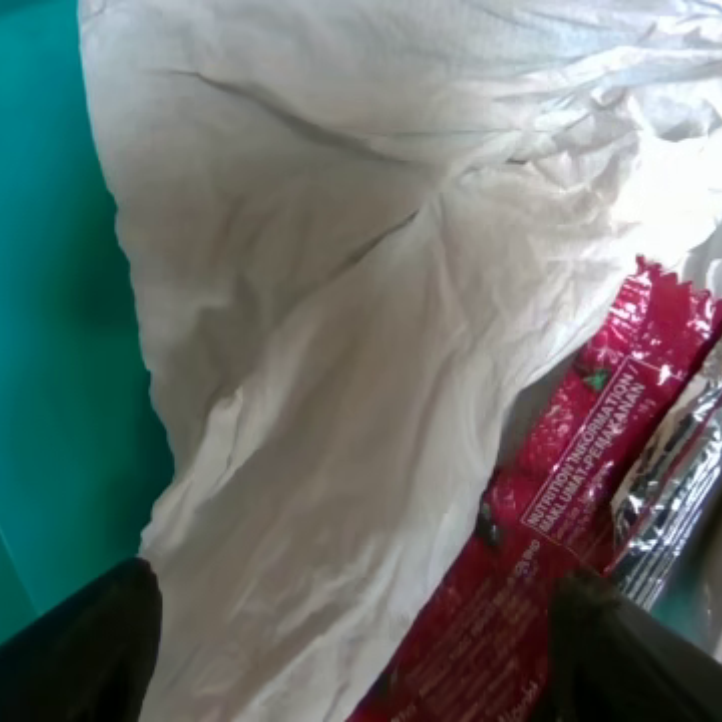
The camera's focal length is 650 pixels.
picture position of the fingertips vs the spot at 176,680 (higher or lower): Higher.
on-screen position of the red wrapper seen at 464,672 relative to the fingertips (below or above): Below.
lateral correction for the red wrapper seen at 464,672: Right: 2 cm.
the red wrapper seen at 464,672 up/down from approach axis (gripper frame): Down: 3 cm.
